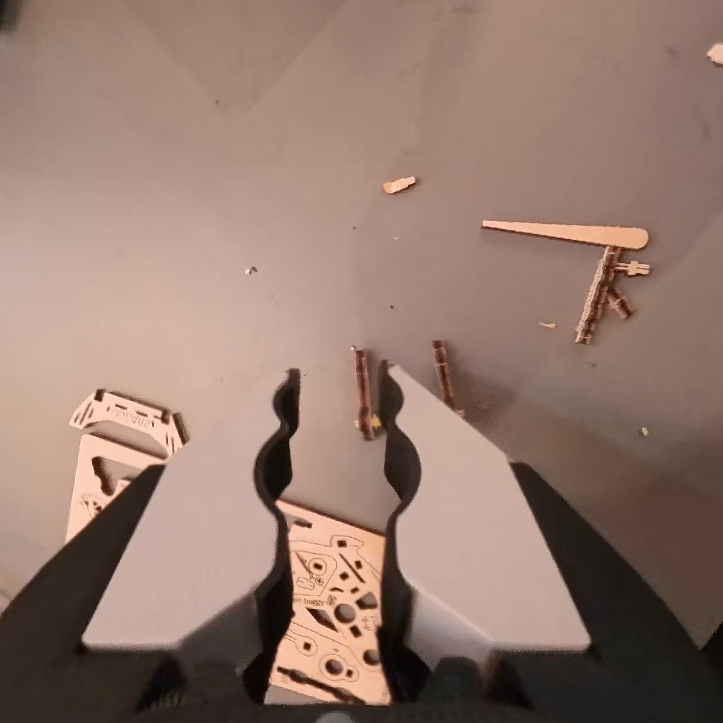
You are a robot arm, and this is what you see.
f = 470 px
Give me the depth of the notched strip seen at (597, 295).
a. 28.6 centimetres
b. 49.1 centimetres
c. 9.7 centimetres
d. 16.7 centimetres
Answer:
d. 16.7 centimetres
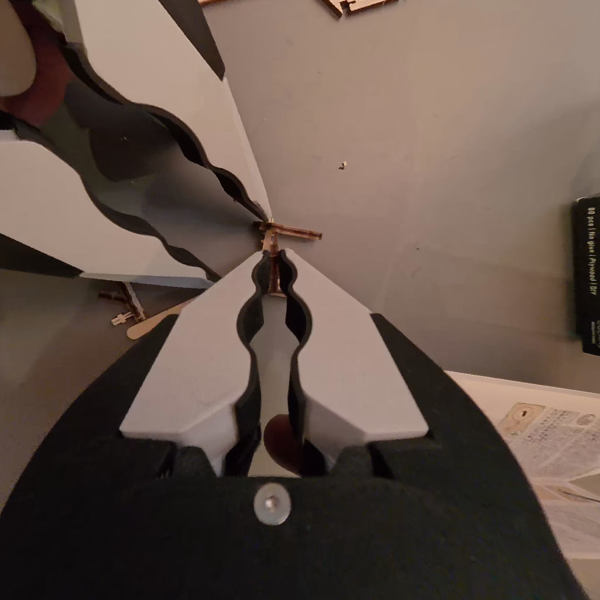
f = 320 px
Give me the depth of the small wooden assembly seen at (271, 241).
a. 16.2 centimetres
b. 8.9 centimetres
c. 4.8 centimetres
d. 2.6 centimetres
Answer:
a. 16.2 centimetres
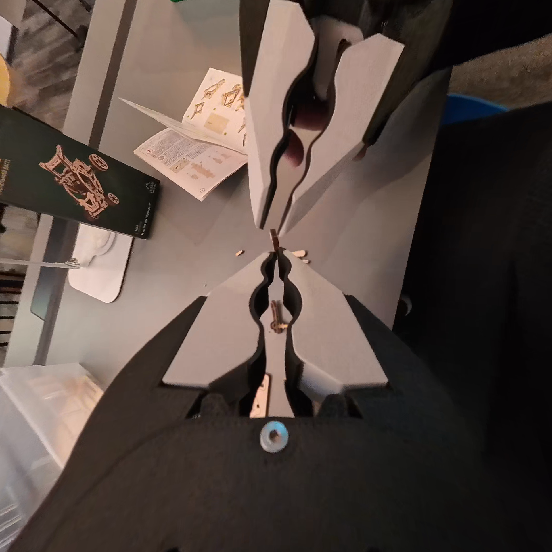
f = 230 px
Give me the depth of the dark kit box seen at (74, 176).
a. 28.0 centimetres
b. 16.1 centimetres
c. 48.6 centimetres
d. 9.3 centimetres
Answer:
a. 28.0 centimetres
